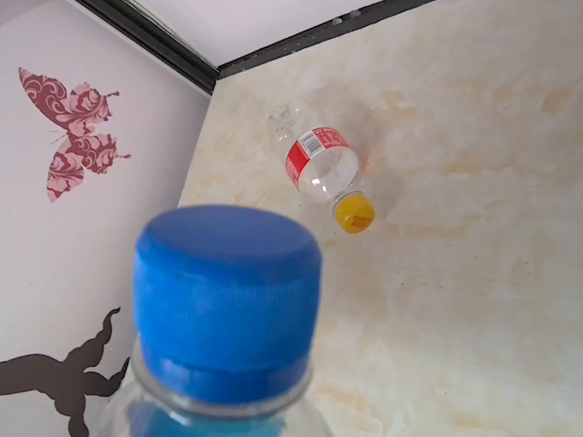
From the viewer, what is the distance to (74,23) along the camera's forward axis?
58.9 cm

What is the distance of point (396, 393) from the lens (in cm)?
33.8

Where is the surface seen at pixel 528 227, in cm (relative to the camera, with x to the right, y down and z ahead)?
(15.8, 0.7, 32.3)

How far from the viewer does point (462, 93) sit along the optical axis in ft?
1.296

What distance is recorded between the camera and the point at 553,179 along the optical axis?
1.063 feet

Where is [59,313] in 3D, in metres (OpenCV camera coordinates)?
(-0.355, 0.134, 0.588)

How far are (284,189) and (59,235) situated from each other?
0.349 metres

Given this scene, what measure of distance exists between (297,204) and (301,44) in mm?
226

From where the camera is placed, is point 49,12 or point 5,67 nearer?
point 5,67

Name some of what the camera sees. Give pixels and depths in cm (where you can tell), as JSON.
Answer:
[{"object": "blue cap", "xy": [227, 291]}, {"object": "red-labelled bottle", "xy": [323, 167], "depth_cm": 39.8}]

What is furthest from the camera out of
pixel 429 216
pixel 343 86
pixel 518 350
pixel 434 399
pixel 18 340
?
pixel 18 340

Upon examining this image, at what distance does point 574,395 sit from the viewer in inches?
10.76

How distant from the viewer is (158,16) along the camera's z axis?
0.646 metres

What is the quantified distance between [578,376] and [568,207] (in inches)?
3.95

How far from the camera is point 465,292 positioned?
1.094ft

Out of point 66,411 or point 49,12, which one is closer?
point 49,12

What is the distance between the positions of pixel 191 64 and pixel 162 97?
0.069 meters

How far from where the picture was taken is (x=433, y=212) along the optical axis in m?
0.373
